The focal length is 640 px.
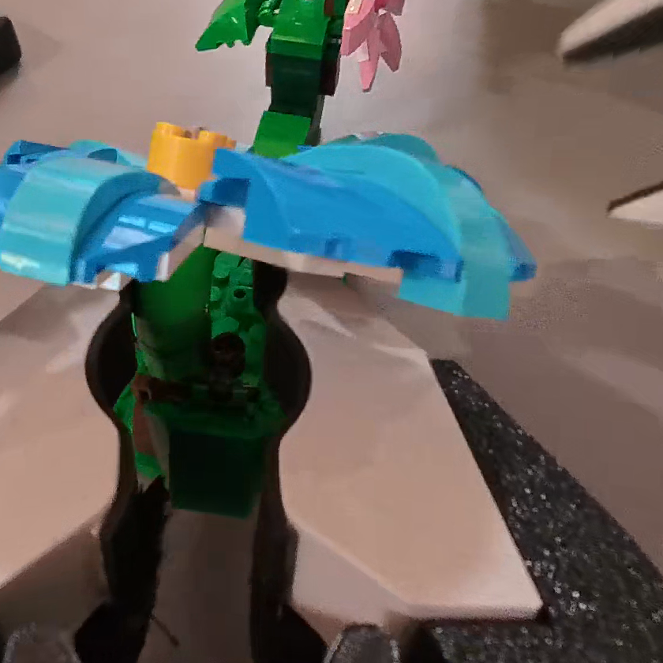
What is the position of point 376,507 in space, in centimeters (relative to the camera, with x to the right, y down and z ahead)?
(0.4, 2.0, 7.6)

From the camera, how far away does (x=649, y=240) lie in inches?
8.50

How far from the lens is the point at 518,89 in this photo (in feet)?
0.816

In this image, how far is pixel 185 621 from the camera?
0.146 meters

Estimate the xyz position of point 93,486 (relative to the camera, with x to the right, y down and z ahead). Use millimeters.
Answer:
(-28, 18, 71)

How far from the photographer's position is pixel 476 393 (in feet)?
0.316

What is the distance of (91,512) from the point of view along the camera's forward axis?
0.068 meters

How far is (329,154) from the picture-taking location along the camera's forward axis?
11.4 centimetres

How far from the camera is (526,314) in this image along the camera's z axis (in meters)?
0.198

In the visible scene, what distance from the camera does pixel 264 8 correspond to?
0.654ft

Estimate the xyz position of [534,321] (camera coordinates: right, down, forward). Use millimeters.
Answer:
(54, -4, 197)

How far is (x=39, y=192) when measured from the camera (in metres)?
0.069
